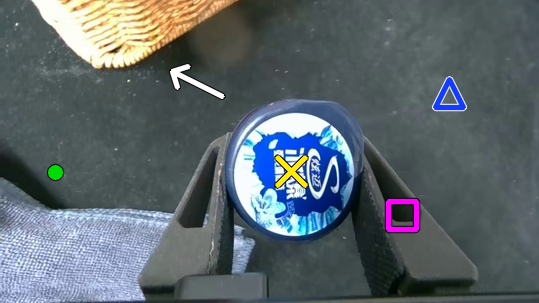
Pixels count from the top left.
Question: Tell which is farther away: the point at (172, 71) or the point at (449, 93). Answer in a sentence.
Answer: That's the point at (449, 93).

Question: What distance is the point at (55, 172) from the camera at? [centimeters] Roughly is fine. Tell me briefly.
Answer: About 15cm.

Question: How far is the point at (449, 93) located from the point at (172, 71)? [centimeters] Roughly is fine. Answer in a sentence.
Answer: It's about 21cm.

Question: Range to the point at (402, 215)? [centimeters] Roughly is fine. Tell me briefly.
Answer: 8cm, roughly.

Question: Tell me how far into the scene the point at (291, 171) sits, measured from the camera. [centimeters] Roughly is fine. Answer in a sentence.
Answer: The point at (291, 171) sits about 9cm away.

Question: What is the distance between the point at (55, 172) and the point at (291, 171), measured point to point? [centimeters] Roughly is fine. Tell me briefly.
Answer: Straight line: 14cm.

